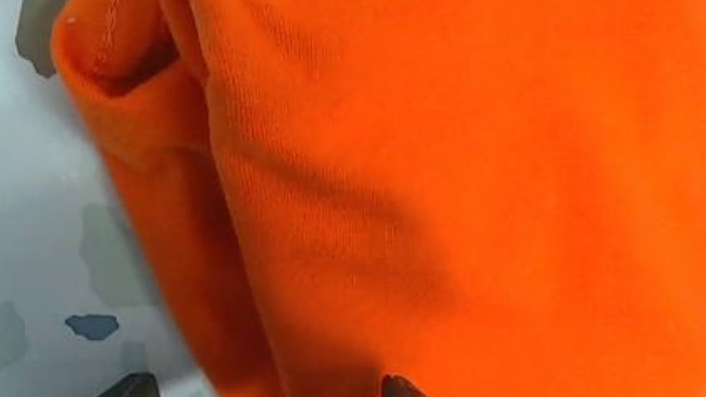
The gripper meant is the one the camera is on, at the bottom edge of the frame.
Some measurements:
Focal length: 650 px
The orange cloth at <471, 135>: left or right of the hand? right
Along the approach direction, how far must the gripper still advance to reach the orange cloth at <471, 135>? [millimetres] approx. 27 millimetres
